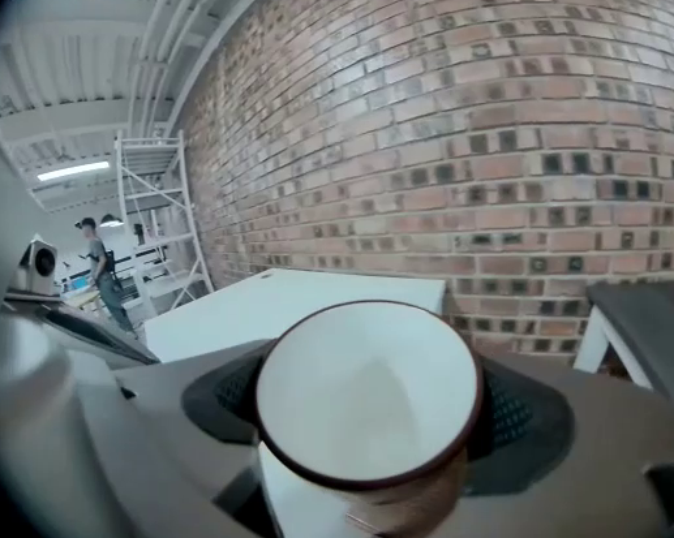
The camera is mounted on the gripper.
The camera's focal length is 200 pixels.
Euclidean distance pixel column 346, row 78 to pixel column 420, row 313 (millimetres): 708
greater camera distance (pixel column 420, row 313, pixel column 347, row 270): pixel column 347, row 270
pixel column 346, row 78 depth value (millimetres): 449
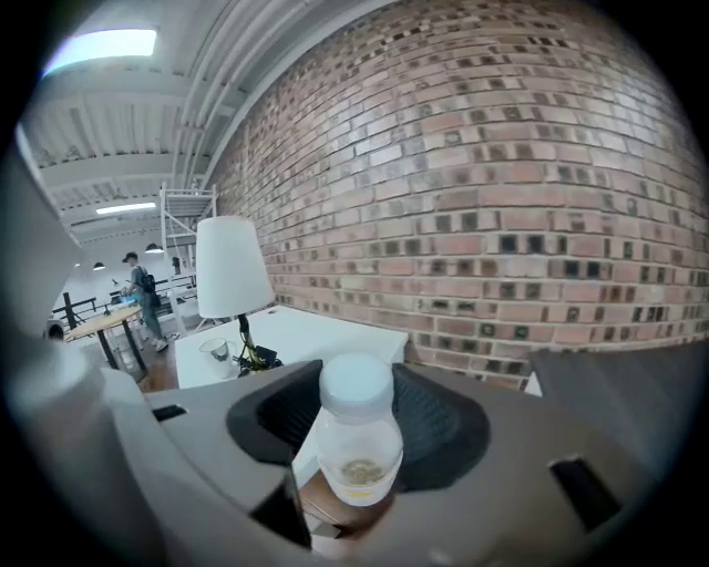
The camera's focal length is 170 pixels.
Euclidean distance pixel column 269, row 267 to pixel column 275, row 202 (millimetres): 398
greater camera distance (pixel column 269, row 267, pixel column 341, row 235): pixel column 269, row 267
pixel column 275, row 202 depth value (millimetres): 828
